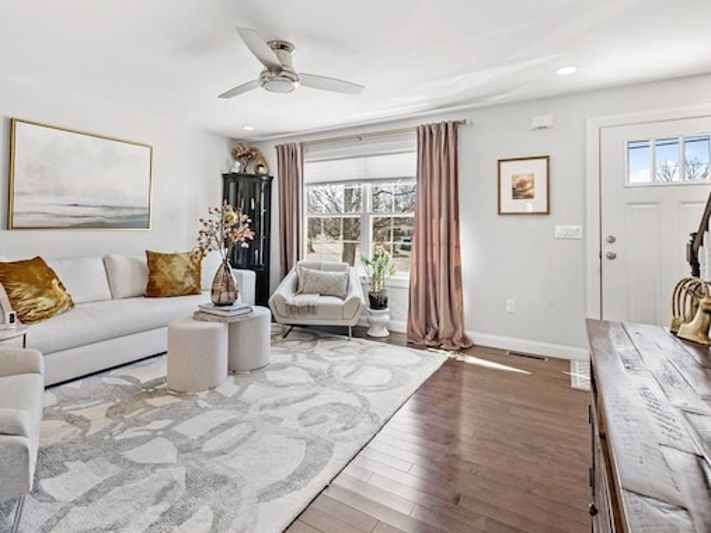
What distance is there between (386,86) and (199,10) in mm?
1680

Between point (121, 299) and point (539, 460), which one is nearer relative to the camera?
point (539, 460)

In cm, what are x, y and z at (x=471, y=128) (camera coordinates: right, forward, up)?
(118, 409, 142)

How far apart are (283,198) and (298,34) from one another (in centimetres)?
272

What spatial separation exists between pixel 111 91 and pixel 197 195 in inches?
61.3

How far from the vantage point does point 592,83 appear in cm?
341

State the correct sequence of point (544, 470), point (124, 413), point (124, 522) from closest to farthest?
point (124, 522) < point (544, 470) < point (124, 413)

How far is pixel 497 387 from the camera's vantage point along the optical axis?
304 cm

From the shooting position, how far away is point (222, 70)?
309 cm

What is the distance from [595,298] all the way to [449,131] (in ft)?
6.86

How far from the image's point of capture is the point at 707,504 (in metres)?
0.56

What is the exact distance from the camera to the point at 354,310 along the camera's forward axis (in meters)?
4.06

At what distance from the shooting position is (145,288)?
3915 mm

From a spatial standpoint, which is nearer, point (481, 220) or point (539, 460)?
point (539, 460)

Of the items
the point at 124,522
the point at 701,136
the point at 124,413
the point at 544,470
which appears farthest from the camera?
the point at 701,136

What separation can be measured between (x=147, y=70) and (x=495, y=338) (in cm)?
397

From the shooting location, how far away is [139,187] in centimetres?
422

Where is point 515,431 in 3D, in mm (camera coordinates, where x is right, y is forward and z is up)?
(929, 2384, -962)

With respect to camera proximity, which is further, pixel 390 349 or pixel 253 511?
pixel 390 349

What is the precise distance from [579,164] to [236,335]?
11.1ft

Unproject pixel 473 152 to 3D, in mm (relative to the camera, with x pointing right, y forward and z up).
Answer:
(1200, 4102, 1177)

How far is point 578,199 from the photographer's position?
369 centimetres

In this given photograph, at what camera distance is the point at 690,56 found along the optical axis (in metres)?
2.92
